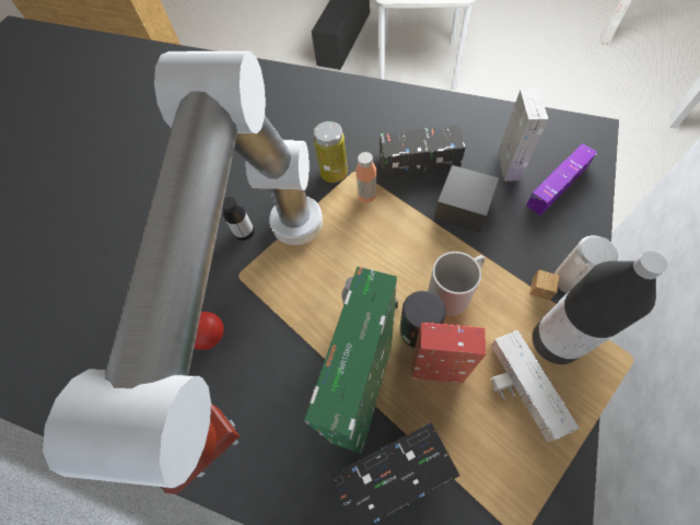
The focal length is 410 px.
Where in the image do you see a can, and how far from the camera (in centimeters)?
[419, 313], 69.3 centimeters

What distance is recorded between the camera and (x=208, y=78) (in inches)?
17.12

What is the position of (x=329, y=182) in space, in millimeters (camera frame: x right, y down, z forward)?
(-48, -190, 972)

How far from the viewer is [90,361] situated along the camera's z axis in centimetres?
81.0

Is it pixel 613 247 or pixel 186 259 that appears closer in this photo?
pixel 186 259

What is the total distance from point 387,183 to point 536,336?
0.462 metres

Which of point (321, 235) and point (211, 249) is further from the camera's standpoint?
point (321, 235)

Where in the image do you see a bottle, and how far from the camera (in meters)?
[237,219], 0.851 meters

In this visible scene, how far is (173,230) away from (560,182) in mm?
801

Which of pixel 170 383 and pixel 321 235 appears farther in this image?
pixel 321 235

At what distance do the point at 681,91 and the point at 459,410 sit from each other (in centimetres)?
227.7

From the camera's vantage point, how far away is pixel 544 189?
0.872 m

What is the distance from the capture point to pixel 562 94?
2.103m

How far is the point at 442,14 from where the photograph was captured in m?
2.484

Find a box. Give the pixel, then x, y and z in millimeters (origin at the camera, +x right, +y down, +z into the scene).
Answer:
(447, 352), at (140, 129, 588)

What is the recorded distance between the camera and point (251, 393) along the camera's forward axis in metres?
0.760

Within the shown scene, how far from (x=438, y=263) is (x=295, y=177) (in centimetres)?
29.8

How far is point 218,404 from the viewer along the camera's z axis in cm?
75.5

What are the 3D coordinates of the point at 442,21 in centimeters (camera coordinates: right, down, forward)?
(55.1, -143.7, 245.4)

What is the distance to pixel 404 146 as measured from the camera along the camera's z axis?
925 millimetres
